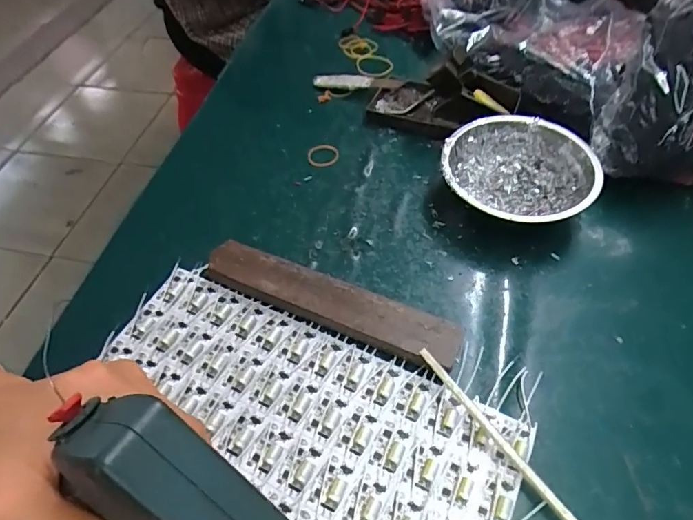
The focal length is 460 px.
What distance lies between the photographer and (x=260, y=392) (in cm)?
31.2

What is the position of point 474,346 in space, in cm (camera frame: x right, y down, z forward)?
(9.0, 6.1, 32.0)

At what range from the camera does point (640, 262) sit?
361 mm

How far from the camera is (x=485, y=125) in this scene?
41.7cm

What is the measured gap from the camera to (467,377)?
0.310 meters

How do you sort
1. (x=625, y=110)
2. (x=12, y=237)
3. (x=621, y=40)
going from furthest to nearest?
1. (x=12, y=237)
2. (x=621, y=40)
3. (x=625, y=110)

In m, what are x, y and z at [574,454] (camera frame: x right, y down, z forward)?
(0.140, 0.120, 0.276)

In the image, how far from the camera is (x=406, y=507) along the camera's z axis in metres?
0.266

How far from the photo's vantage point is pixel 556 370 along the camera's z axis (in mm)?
312

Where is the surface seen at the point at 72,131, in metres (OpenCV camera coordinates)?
(-1.094, -0.511, 1.840)

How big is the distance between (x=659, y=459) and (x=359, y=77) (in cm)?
43.3

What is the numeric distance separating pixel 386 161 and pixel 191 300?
224mm

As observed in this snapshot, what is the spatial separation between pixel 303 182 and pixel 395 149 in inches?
3.91

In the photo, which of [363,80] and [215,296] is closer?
[215,296]

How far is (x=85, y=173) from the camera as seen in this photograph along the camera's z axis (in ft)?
4.902

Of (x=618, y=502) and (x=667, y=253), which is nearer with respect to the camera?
(x=618, y=502)

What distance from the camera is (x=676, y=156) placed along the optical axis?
360 millimetres

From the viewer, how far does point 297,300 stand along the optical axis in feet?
1.108

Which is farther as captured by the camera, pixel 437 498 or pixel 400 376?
pixel 400 376

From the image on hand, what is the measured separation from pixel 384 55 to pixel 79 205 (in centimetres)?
122.8

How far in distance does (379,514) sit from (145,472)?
169 millimetres

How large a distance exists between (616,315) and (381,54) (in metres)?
0.382

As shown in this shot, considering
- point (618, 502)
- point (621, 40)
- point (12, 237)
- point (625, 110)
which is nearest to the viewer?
point (618, 502)
